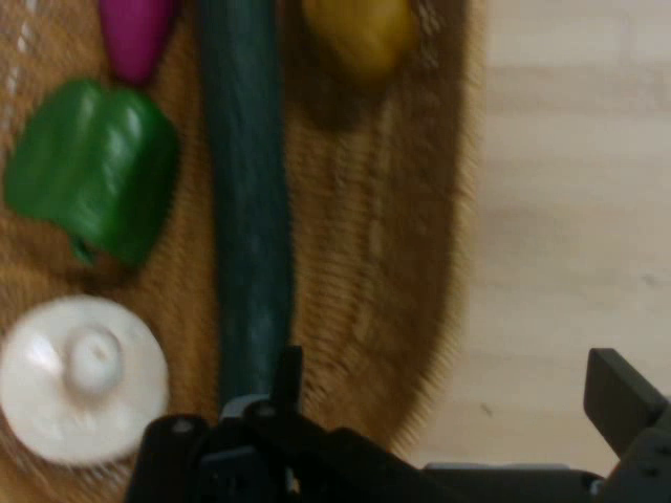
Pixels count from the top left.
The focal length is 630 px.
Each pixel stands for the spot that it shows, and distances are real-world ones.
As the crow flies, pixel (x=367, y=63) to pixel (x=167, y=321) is 6.8 in.
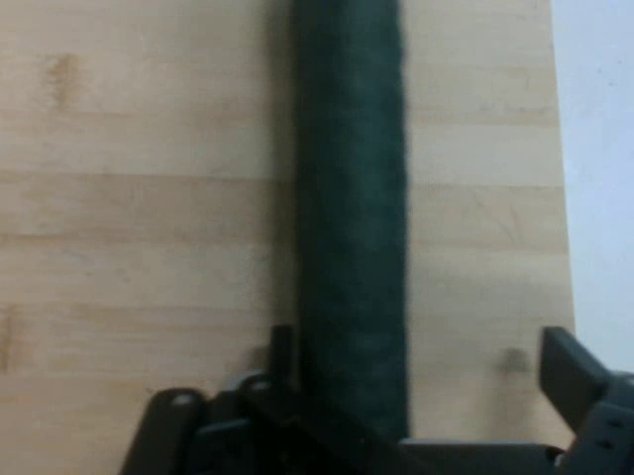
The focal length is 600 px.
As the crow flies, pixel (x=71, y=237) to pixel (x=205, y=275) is 1.8 in.
